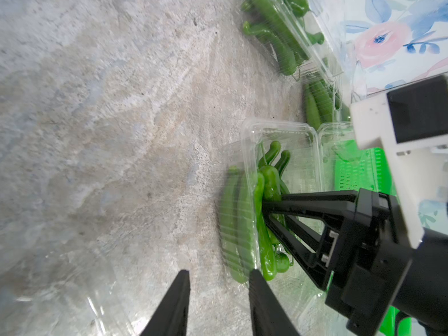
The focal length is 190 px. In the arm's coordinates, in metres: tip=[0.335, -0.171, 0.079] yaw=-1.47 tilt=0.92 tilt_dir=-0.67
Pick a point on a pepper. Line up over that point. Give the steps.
Pepper: pixel (257, 30)
Going straight down, the gripper lands at: (160, 249)
Gap right in the picture ≈ 0.099 m
Gap up in the picture ≈ 0.215 m
Picture right, in the arm's axes = (cos(yaw), sin(yaw)) = (cos(-1.47), sin(-1.47)) = (0.101, -0.995)
Picture up, in the arm's axes = (-sin(yaw), cos(yaw)) = (0.995, 0.101)
Move = gap right × picture right + gap up × picture up = 0.099 × (0.101, -0.995) + 0.215 × (0.995, 0.101) = (0.224, -0.077) m
Goal = tip + move = (0.335, -0.171) + (0.224, -0.077) = (0.559, -0.248) m
Length of the move = √(0.224² + (-0.077)²) = 0.237 m
Lined up to begin with (within 0.02 m)? 0.237 ≥ 0.02, so no
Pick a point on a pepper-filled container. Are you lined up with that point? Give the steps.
Pepper-filled container: pixel (240, 243)
Going straight down, the gripper lands at: (160, 249)
Gap right in the picture ≈ 0.061 m
Gap up in the picture ≈ -0.001 m
Picture right, in the arm's axes = (cos(yaw), sin(yaw)) = (cos(-1.47), sin(-1.47)) = (0.101, -0.995)
Picture up, in the arm's axes = (-sin(yaw), cos(yaw)) = (0.995, 0.101)
Move = gap right × picture right + gap up × picture up = 0.061 × (0.101, -0.995) + (-0.001) × (0.995, 0.101) = (0.005, -0.061) m
Goal = tip + move = (0.335, -0.171) + (0.005, -0.061) = (0.340, -0.232) m
Length of the move = √(0.005² + (-0.061)²) = 0.061 m
Lined up (within 0.02 m)? 0.061 ≥ 0.02, so no
